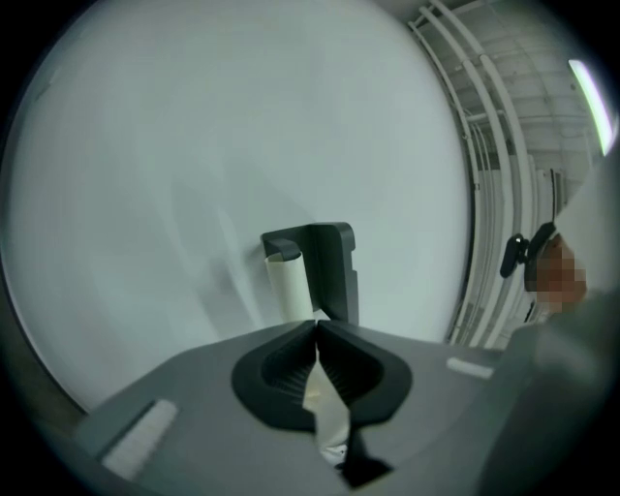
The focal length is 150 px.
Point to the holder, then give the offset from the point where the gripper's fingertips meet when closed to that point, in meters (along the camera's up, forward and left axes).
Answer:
(331, 263), offset (0.031, 0.088, -0.021)

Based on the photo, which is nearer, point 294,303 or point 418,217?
point 294,303

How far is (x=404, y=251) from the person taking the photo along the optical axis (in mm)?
309

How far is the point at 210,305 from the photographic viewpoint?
19.3cm

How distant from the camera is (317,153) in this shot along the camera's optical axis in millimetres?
217

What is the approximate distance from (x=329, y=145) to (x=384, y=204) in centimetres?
15.5

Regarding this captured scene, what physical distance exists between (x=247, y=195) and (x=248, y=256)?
90 mm

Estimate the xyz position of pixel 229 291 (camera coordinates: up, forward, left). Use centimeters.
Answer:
(-6.7, 20.3, 12.5)

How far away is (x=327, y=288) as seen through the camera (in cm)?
22.8

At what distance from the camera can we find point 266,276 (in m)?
0.222

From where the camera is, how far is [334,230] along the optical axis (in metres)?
0.170

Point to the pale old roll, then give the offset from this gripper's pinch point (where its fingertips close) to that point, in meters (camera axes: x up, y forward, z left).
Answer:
(290, 286), offset (0.013, 0.040, 0.030)

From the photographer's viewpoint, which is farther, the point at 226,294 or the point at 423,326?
the point at 423,326

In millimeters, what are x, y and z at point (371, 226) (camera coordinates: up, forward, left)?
(41, 270, -117)

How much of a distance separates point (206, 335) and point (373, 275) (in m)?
0.330

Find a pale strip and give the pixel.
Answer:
(326,402)

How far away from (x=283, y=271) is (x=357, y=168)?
228 millimetres

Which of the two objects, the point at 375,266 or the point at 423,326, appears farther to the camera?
the point at 423,326

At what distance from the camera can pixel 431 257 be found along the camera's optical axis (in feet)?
1.173

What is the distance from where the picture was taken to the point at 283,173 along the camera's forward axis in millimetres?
206
